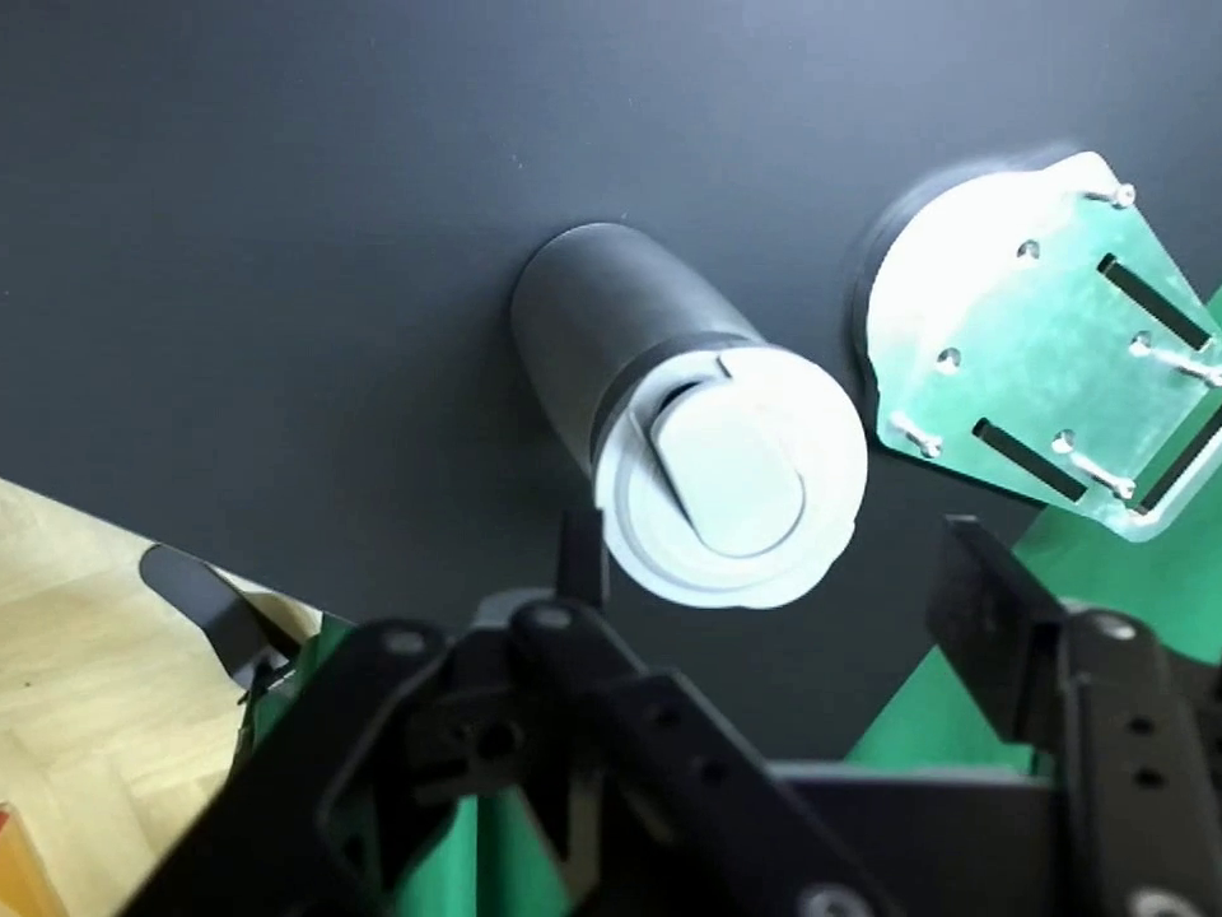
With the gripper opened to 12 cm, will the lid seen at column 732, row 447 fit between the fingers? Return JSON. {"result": true}
